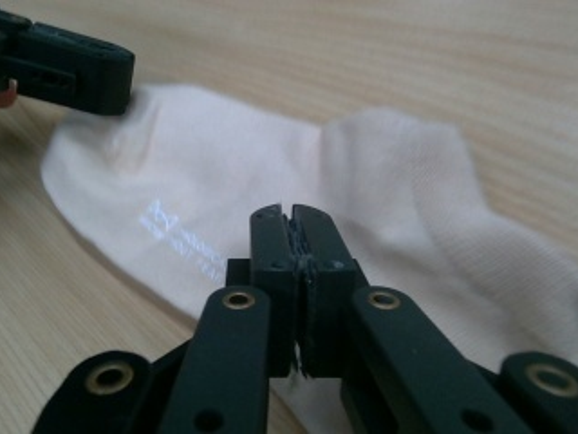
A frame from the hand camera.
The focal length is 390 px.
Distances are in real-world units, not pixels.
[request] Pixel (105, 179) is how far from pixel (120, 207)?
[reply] Approx. 18 millimeters
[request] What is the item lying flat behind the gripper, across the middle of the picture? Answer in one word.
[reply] Sock
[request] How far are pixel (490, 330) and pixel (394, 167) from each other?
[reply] Approx. 54 millimeters
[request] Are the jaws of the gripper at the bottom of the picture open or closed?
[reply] The gripper is closed, with its two jaws together.
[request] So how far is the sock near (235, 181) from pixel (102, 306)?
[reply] Approx. 63 millimeters
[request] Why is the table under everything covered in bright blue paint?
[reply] It isn't; it's light wood-grain.
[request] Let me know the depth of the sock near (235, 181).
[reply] Approx. 136 millimeters
